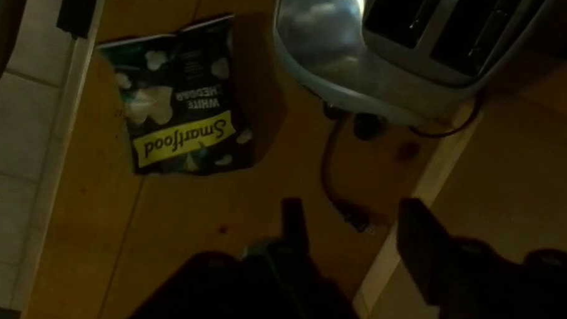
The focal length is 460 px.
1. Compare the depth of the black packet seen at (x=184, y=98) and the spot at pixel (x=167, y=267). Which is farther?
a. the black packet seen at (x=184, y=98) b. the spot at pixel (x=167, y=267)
b
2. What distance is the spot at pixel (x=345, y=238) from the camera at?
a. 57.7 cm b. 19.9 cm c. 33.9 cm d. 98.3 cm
a
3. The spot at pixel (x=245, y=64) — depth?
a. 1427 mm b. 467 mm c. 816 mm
b
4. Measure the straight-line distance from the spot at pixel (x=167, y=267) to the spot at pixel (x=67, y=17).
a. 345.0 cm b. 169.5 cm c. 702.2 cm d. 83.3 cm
d
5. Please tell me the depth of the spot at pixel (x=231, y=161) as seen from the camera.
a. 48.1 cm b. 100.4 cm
a
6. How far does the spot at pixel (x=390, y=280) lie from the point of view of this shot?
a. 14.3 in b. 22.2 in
b
